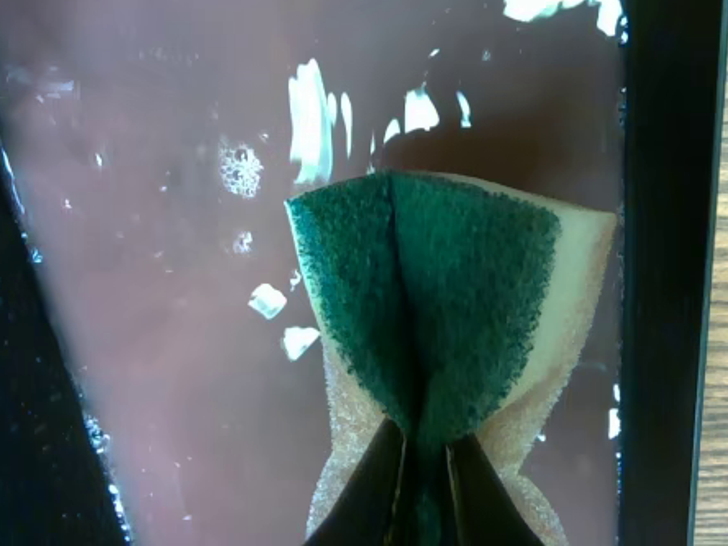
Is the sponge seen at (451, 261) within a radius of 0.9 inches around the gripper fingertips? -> No.
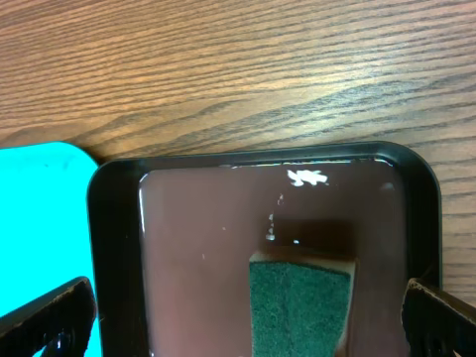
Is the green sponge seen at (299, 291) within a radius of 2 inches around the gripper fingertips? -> No.
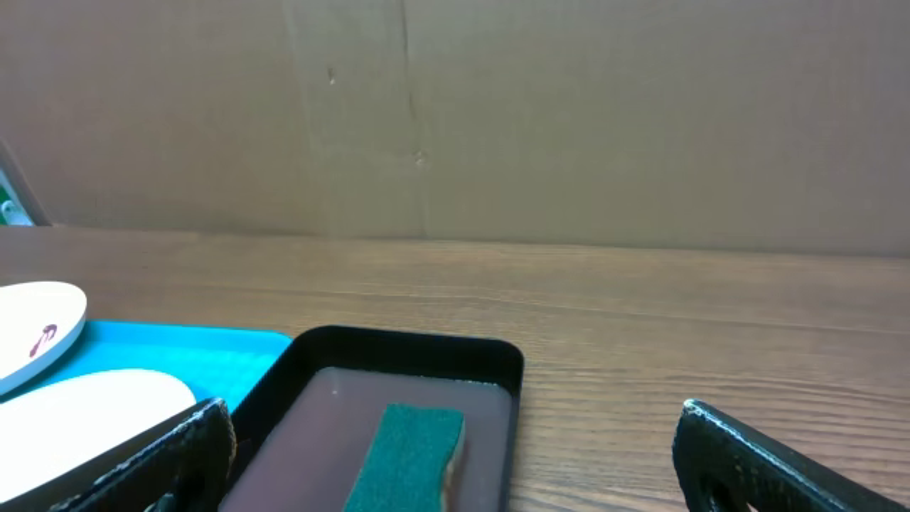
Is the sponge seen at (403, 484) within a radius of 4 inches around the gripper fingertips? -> No.
